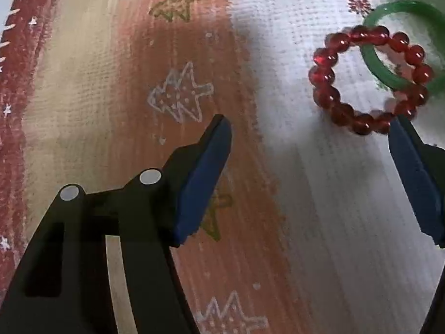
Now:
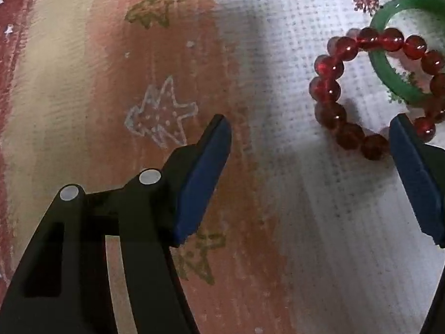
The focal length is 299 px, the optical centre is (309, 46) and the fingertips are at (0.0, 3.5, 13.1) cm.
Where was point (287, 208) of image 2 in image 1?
[286, 174]
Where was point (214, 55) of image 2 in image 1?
[228, 44]
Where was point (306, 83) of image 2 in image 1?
[306, 70]
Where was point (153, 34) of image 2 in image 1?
[175, 26]
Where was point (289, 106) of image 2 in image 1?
[291, 89]
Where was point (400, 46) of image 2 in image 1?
[386, 41]
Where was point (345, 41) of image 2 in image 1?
[340, 37]
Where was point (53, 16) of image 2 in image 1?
[78, 11]
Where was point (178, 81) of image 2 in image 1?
[197, 65]
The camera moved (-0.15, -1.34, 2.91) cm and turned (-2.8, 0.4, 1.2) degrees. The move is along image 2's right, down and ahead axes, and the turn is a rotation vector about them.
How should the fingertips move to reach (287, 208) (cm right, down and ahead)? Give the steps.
Same point in image 1: (286, 174)
Lens distortion: too large to triangulate
Estimated depth ≈ 12.1 cm
Right of the camera ≈ -1.0 cm
Down from the camera ≈ 7.4 cm
From the fingertips = (right, down, depth) - fingertips = (-1.0, 7.4, 12.1) - (0.0, 3.5, 13.1) = (-1.0, 3.9, -1.0) cm
Would closing now pinch that exact spot? no
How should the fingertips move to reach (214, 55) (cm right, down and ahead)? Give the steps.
Same point in image 1: (228, 44)
Lens distortion: small
With the camera's turn undone = (228, 44) rotated by (2.8, -0.4, -1.2) degrees = (225, 31)
Disparity in y = 31 - 55 = -24 px
Pixels from centre = 31 - 46 = -15 px
Depth = (focal length · move down - pixels from centre · move ahead) / disparity = (299 · (-1.34) - (-15) · 2.91) / (-24) = (-400.66 - (-43.65)) / (-24) = -357.01 / (-24) = 14.9 cm
Right of the camera ≈ -4.9 cm
Down from the camera ≈ 0.4 cm
From the fingertips = (right, down, depth) - fingertips = (-4.9, 0.4, 14.9) - (0.0, 3.5, 13.1) = (-4.9, -3.1, 1.8) cm
Would closing now pinch that exact spot? no
